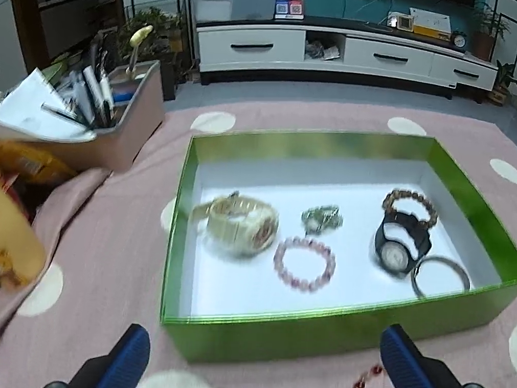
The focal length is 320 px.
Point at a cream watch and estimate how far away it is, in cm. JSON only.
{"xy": [242, 223], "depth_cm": 25.9}
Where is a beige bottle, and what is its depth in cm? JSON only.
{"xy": [1, 235], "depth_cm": 21.7}
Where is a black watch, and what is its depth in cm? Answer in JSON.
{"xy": [396, 258], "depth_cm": 26.4}
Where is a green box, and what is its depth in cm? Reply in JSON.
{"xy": [336, 330], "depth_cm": 18.6}
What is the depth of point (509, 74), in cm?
169.3
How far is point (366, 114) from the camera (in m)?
0.497
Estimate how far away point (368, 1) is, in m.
1.531
